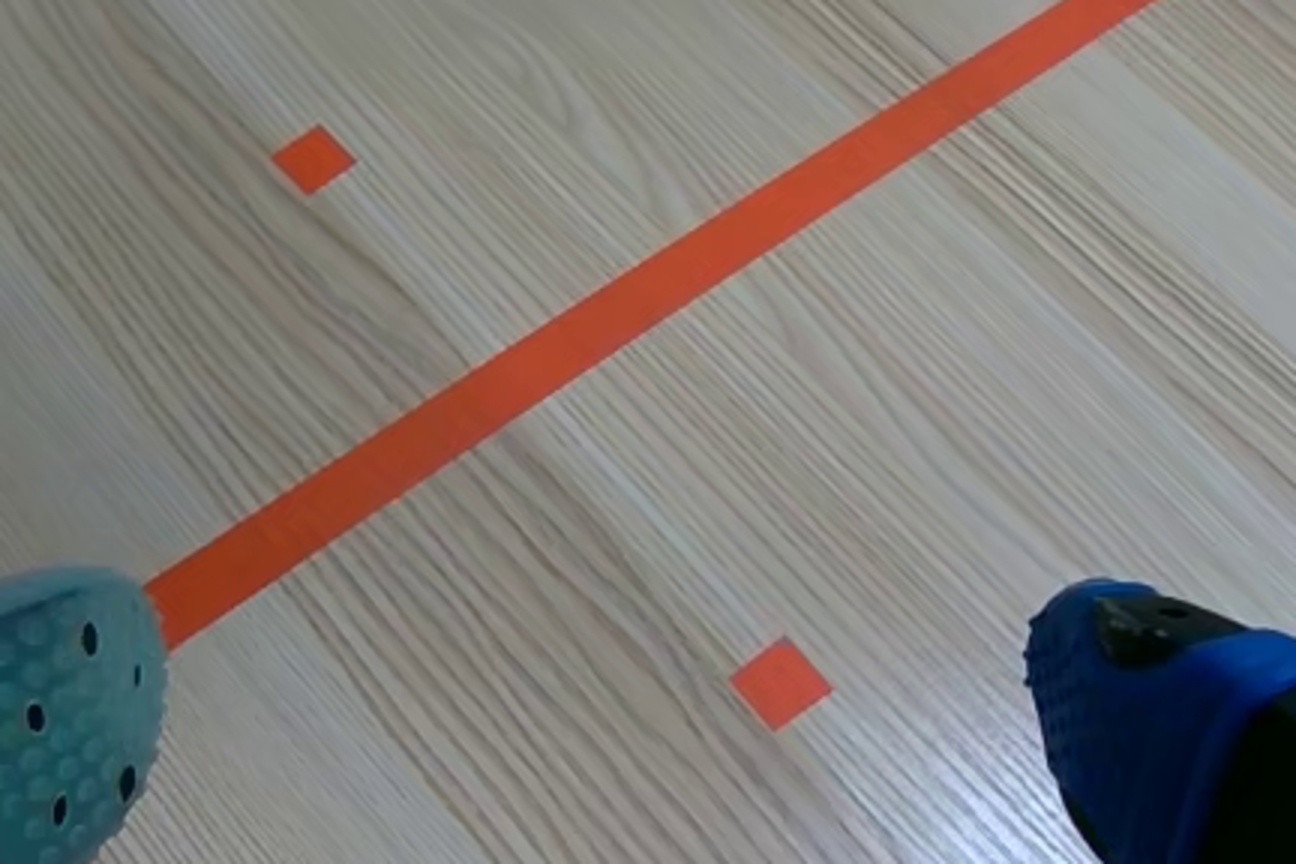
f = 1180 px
[INFO] estimated depth of the small red square: 12 inches
